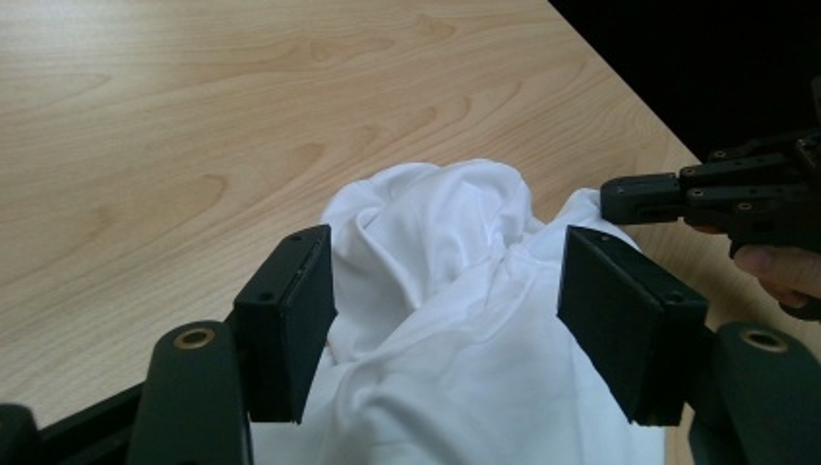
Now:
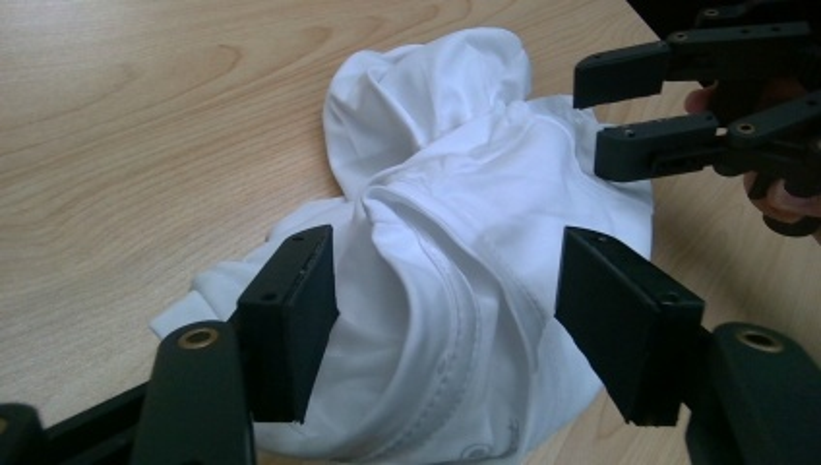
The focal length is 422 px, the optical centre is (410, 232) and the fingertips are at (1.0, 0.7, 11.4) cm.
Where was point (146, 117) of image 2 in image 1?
[119, 268]
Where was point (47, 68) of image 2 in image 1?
[18, 222]
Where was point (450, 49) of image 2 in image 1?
[445, 191]
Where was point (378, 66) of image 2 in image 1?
[369, 208]
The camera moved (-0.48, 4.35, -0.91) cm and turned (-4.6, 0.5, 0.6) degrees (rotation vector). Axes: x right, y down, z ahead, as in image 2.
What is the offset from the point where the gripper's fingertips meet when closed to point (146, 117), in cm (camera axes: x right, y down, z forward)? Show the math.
Match in image 1: (119, 268)
Lens distortion: small
With the camera's turn undone = (119, 268) rotated by (4.6, -0.5, -0.6) degrees = (115, 237)
Disparity in y = 237 - 117 = 120 px
Pixels from centre = 237 - 232 = 5 px
Depth = (focal length * move down - pixels from centre * move ahead) / disparity = (422 * 4.35 - 5 * (-0.91)) / 120 = (1835.7 - (-4.55)) / 120 = 1840.25 / 120 = 15.3 cm
Right of the camera = (x - centre x) * depth / focal length = (146 - 410) * 15.3 / 422 = -9.6 cm
Down from the camera = (y - centre y) * depth / focal length = (117 - 232) * 15.3 / 422 = -4.2 cm
From the fingertips = (right, down, depth) - fingertips = (-9.6, -4.2, 15.3) - (1.0, 0.7, 11.4) = (-10.6, -4.9, 3.9) cm
If I closed now, would that point be between the fingertips? no
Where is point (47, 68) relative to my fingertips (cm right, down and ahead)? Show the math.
Match in image 1: (18, 222)
Lens distortion: small
With the camera's turn undone = (18, 222) rotated by (4.6, -0.5, -0.6) degrees = (9, 192)
Disparity in y = 192 - 68 = 124 px
Pixels from centre = 192 - 232 = -40 px
Depth = (focal length * move down - pixels from centre * move ahead) / disparity = (422 * 4.35 - (-40) * (-0.91)) / 124 = (1835.7 - 36.4) / 124 = 1799.3 / 124 = 14.5 cm
Right of the camera = (x - centre x) * depth / focal length = (47 - 410) * 14.5 / 422 = -12.5 cm
Down from the camera = (y - centre y) * depth / focal length = (68 - 232) * 14.5 / 422 = -5.6 cm
From the fingertips = (right, down, depth) - fingertips = (-12.5, -5.6, 14.5) - (1.0, 0.7, 11.4) = (-13.5, -6.3, 3.1) cm
If I closed now, would that point be between the fingertips? no
